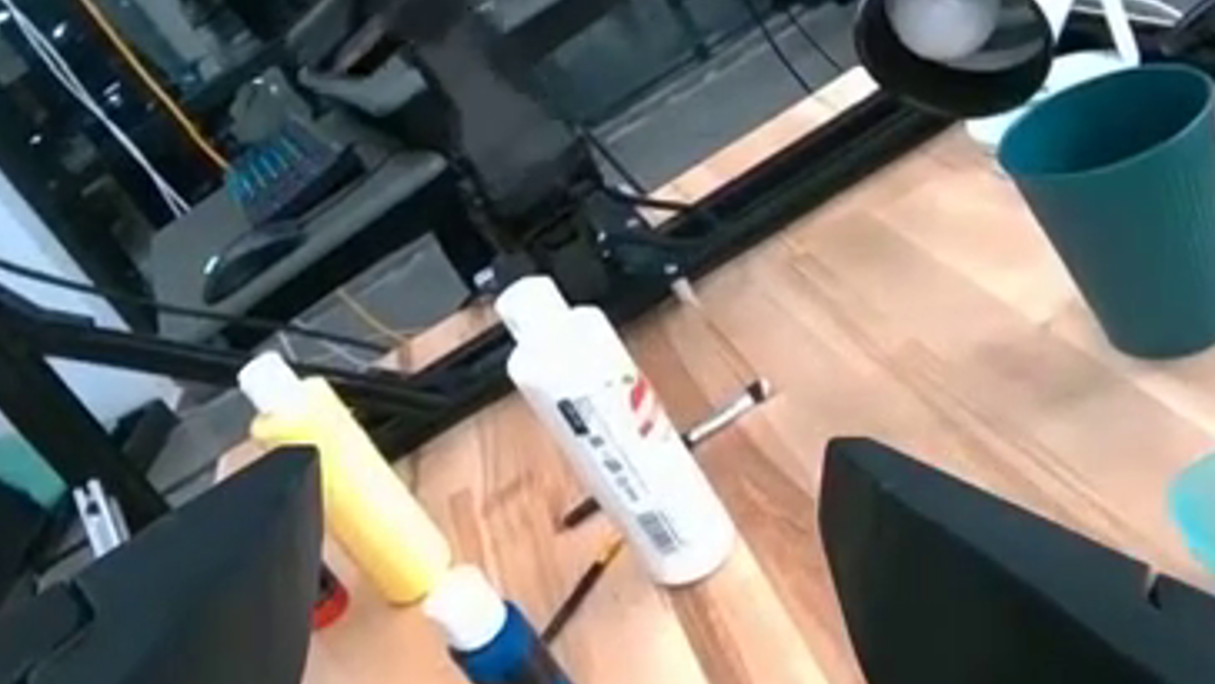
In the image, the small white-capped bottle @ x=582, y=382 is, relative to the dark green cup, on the left.
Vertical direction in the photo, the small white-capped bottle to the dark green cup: up.
